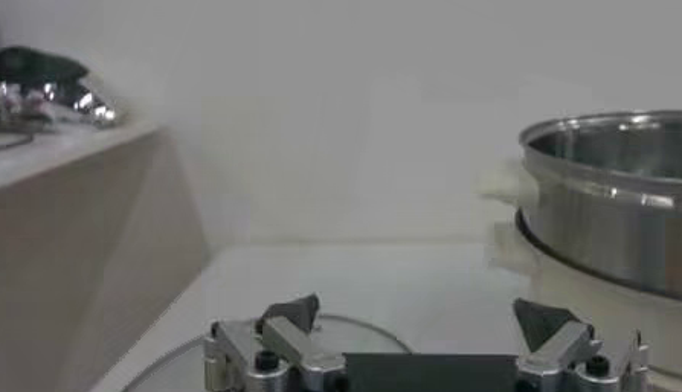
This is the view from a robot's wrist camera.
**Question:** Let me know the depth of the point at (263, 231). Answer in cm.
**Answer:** ~82.4 centimeters

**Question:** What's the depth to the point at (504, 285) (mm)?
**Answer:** ~611 millimeters

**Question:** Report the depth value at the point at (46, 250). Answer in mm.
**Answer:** ~904 millimeters

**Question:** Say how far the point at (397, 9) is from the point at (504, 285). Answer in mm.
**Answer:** ~386 millimeters

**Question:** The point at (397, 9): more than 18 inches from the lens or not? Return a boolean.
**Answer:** true

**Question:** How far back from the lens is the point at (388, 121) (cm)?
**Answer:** ~72.3 centimeters

